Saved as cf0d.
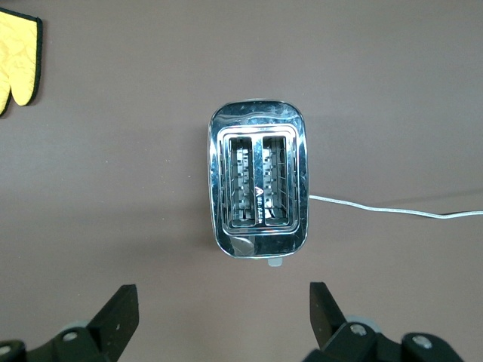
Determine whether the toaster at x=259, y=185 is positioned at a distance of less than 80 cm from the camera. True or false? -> True
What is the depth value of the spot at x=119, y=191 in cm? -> 63.4 cm
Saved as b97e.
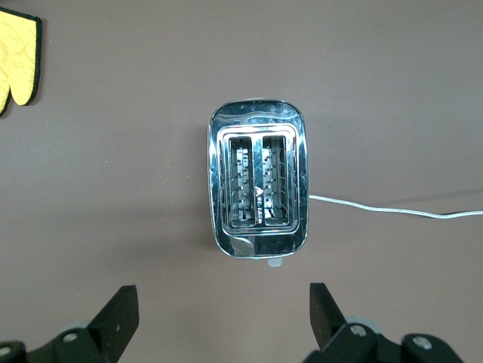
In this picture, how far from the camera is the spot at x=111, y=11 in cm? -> 60.4 cm
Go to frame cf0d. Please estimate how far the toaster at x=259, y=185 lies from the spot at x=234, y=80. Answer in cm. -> 27.3 cm
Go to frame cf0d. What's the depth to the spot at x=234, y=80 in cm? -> 61.5 cm
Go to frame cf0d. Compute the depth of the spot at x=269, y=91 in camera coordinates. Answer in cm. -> 61.7 cm
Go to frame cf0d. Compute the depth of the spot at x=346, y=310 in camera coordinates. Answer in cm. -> 65.3 cm
